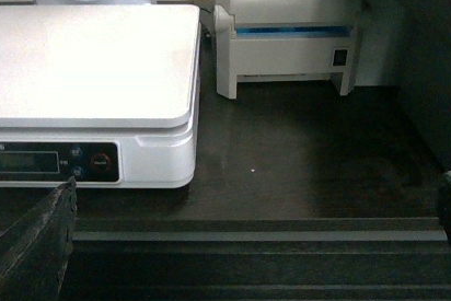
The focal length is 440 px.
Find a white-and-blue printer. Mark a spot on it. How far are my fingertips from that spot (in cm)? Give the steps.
Where the fingertips would meet: pixel (249, 195), depth: about 10.1 cm
White-and-blue printer: pixel (285, 14), depth: about 49.8 cm
Ahead = object depth - fingertip depth = 49.8 - 10.1 = 39.7 cm
Right of the fingertips: about 7.6 cm
Down from the fingertips: about -11.4 cm
Total distance = sqrt(ahead^2 + right^2 + down^2) = sqrt(39.7^2 + 7.6^2 + (-11.4)^2) = 42.0 cm
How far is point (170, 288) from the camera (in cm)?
42.1
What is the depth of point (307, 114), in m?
0.529
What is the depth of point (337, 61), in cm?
53.2
